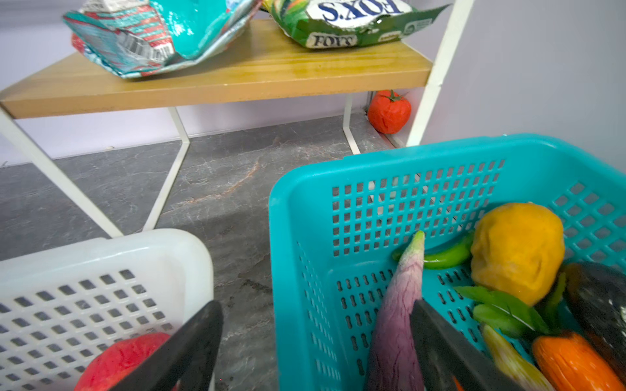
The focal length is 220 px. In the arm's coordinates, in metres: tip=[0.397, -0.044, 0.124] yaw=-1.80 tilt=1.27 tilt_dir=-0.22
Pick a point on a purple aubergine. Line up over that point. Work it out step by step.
Purple aubergine: pixel (399, 305)
Where the gripper would land: (315, 329)
Offset right in the image ≈ 0.064 m
Offset up in the image ≈ 0.031 m
Image right, in the arm's axes = (cos(yaw), sin(yaw)) = (cos(-1.80), sin(-1.80)) = (-0.227, -0.974)
Image up, in the arm's axes = (-sin(yaw), cos(yaw)) = (0.974, -0.227)
Move = offset right × image right + offset up × image up = 0.064 × (-0.227, -0.974) + 0.031 × (0.974, -0.227) = (0.016, -0.069) m
Goal = tip + move = (0.397, -0.044) + (0.016, -0.069) = (0.413, -0.113) m
Length of the move = √(0.016² + (-0.069)²) = 0.071 m
Lined up before the move (within 0.02 m)? 0.071 ≥ 0.02, so no
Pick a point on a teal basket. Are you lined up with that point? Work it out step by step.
Teal basket: pixel (305, 209)
Where the gripper would land: (315, 329)
Offset right in the image ≈ -0.008 m
Offset up in the image ≈ 0.081 m
Image right, in the arm's axes = (cos(yaw), sin(yaw)) = (cos(-1.80), sin(-1.80)) = (-0.227, -0.974)
Image up, in the arm's axes = (-sin(yaw), cos(yaw)) = (0.974, -0.227)
Move = offset right × image right + offset up × image up = -0.008 × (-0.227, -0.974) + 0.081 × (0.974, -0.227) = (0.081, -0.011) m
Goal = tip + move = (0.397, -0.044) + (0.081, -0.011) = (0.478, -0.055) m
Length of the move = √(0.081² + (-0.011)²) = 0.082 m
Lined up (within 0.02 m)? 0.082 ≥ 0.02, so no
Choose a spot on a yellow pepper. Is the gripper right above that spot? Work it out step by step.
Yellow pepper: pixel (514, 250)
Where the gripper would land: (315, 329)
Offset right in the image ≈ 0.151 m
Offset up in the image ≈ 0.056 m
Image right, in the arm's axes = (cos(yaw), sin(yaw)) = (cos(-1.80), sin(-1.80)) = (-0.227, -0.974)
Image up, in the arm's axes = (-sin(yaw), cos(yaw)) = (0.974, -0.227)
Move = offset right × image right + offset up × image up = 0.151 × (-0.227, -0.974) + 0.056 × (0.974, -0.227) = (0.020, -0.160) m
Goal = tip + move = (0.397, -0.044) + (0.020, -0.160) = (0.417, -0.204) m
Length of the move = √(0.020² + (-0.160)²) = 0.161 m
Lined up (within 0.02 m)? 0.161 ≥ 0.02, so no
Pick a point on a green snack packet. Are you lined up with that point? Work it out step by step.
Green snack packet: pixel (341, 23)
Where the gripper would land: (315, 329)
Offset right in the image ≈ 0.024 m
Offset up in the image ≈ 0.169 m
Image right, in the arm's axes = (cos(yaw), sin(yaw)) = (cos(-1.80), sin(-1.80)) = (-0.227, -0.974)
Image up, in the arm's axes = (-sin(yaw), cos(yaw)) = (0.974, -0.227)
Move = offset right × image right + offset up × image up = 0.024 × (-0.227, -0.974) + 0.169 × (0.974, -0.227) = (0.159, -0.062) m
Goal = tip + move = (0.397, -0.044) + (0.159, -0.062) = (0.556, -0.106) m
Length of the move = √(0.159² + (-0.062)²) = 0.171 m
Lined up (within 0.02 m)? 0.171 ≥ 0.02, so no
